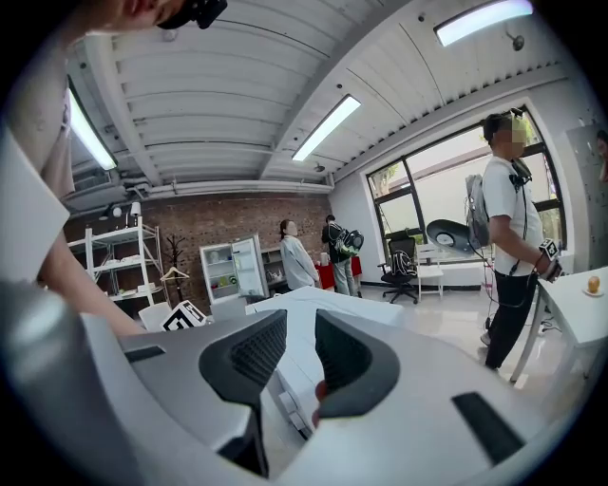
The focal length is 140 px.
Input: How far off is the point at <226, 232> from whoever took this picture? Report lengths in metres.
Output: 2.536 metres
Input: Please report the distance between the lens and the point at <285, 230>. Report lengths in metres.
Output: 1.715 metres
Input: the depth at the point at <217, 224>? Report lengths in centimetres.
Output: 246.1 centimetres
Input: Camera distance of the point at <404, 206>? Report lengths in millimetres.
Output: 2603 millimetres
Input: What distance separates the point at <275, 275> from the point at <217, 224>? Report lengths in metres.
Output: 1.480 metres
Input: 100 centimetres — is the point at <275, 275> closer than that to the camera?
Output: No
